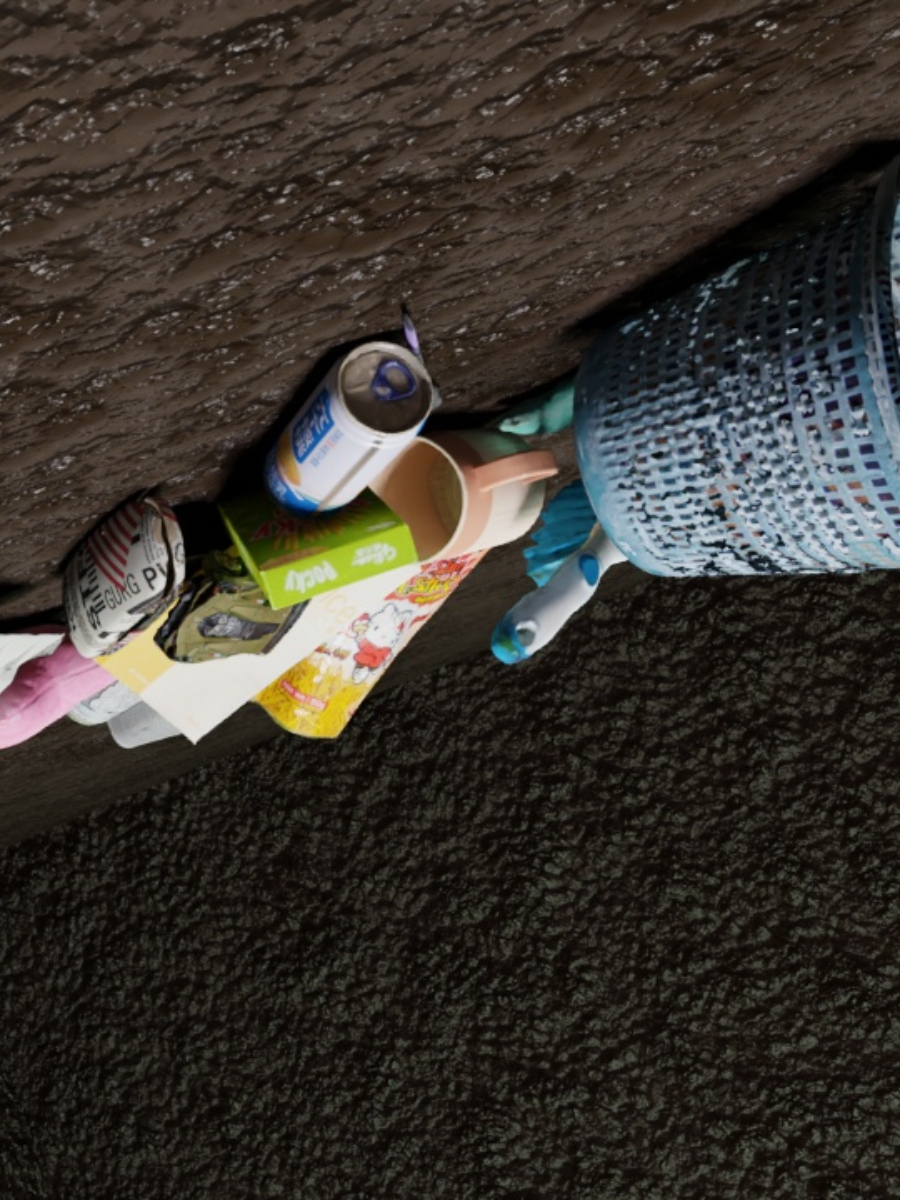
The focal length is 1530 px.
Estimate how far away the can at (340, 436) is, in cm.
79.2
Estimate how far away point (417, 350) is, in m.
0.787
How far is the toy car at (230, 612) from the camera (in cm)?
96.2
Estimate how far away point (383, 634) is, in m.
1.095
